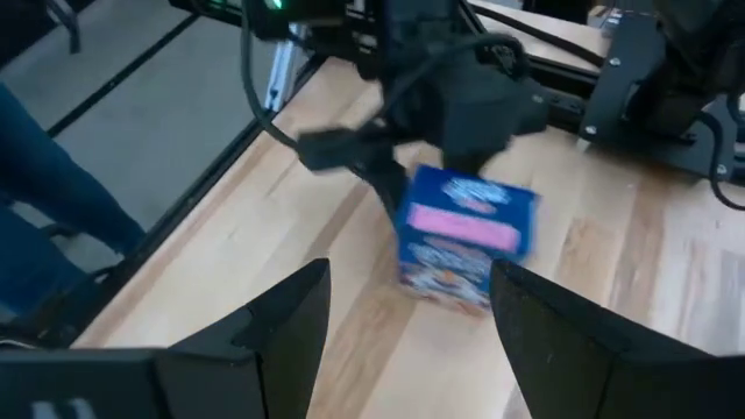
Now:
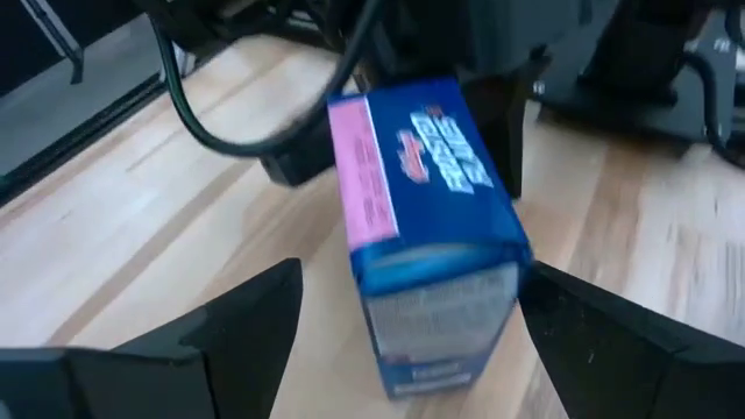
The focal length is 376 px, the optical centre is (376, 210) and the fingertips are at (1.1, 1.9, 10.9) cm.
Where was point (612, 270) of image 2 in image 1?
[646, 271]
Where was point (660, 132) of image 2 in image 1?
[679, 167]
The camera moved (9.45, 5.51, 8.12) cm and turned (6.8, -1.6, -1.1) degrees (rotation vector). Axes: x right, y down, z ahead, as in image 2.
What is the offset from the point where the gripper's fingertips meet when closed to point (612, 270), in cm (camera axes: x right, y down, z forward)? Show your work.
Same point in image 1: (646, 271)
Lens distortion: small
With the camera's turn undone = (646, 271) rotated by (-6.8, 1.6, 1.1) degrees = (668, 325)
Disparity in x = 668 - 612 = 56 px
Pixels from centre = 668 - 376 = 292 px
Depth = (focal length · move right - pixels from centre · move ahead) / disparity = (376 · 9.45 - 292 · 8.12) / 56 = (3553.2 - 2371.04) / 56 = 1182.16 / 56 = 21.1 cm
Right of the camera ≈ 13.4 cm
Down from the camera ≈ 3.4 cm
Offset = (right, down, depth) - fingertips = (13.4, 3.4, 21.1) - (1.1, 1.9, 10.9) = (12.3, 1.5, 10.2) cm
Would closing now pinch that exact spot? no
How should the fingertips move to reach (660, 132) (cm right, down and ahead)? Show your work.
Same point in image 1: (679, 167)
Lens distortion: small
With the camera's turn undone = (679, 167) rotated by (-6.8, 1.6, 1.1) degrees = (695, 217)
Disparity in y = 217 - 132 = 85 px
Pixels from centre = 217 - 210 = 7 px
Depth = (focal length · move down - pixels from centre · move ahead) / disparity = (376 · 5.51 - 7 · 8.12) / 85 = (2071.76 - 56.84) / 85 = 2014.92 / 85 = 23.7 cm
Right of the camera ≈ 18.2 cm
Down from the camera ≈ -5.0 cm
Offset = (right, down, depth) - fingertips = (18.2, -5.0, 23.7) - (1.1, 1.9, 10.9) = (17.1, -6.9, 12.8) cm
Would closing now pinch that exact spot? no
